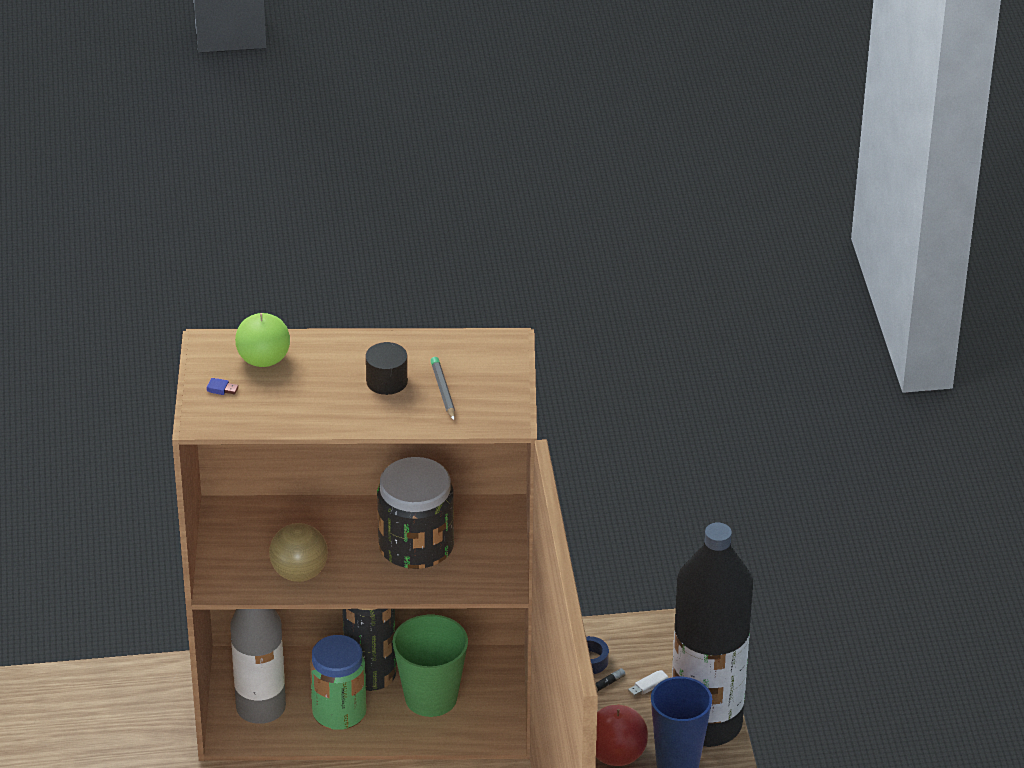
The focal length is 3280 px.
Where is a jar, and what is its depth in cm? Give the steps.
Pixel: (415, 513)
Endpoints: (415, 457), (415, 568)
Apparent size = 568 - 457 = 111 px
Physical size ≈ 12.7 cm
Distance from the camera = focal length * physical size / apparent size = 3280 * 12.7 / 111 = 375.3 cm
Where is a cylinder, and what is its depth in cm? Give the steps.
Pixel: (386, 368)
Endpoints: (387, 342), (387, 394)
Apparent size = 394 - 342 = 52 px
Physical size ≈ 5.8 cm
Distance from the camera = focal length * physical size / apparent size = 3280 * 5.8 / 52 = 365.8 cm
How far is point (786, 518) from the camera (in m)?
5.123
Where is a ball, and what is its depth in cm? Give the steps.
Pixel: (298, 552)
Endpoints: (278, 531), (318, 572)
Apparent size = sqrt((318 - 278)^2 + (572 - 531)^2) = 57 px
Physical size ≈ 6.5 cm
Distance from the camera = focal length * physical size / apparent size = 3280 * 6.5 / 57 = 374.0 cm
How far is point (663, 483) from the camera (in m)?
5.183
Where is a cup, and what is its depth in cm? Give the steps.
Pixel: (680, 721)
Endpoints: (653, 721), (707, 721)
Apparent size = 707 - 653 = 54 px
Physical size ≈ 6.3 cm
Distance from the camera = focal length * physical size / apparent size = 3280 * 6.3 / 54 = 382.7 cm
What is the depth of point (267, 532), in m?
3.810
